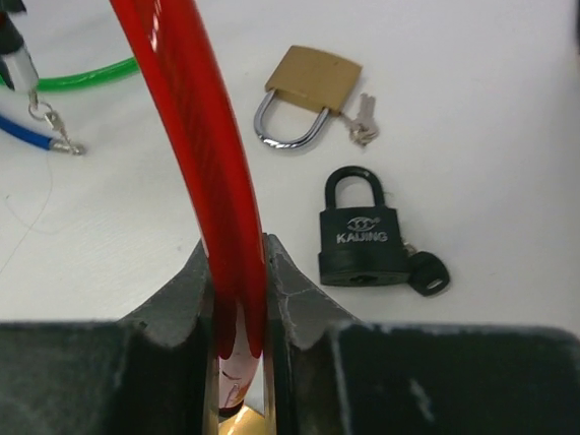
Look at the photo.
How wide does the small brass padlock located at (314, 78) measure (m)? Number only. 0.063
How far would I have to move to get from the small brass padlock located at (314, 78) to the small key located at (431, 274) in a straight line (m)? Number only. 0.181
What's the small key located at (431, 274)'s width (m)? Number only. 0.024
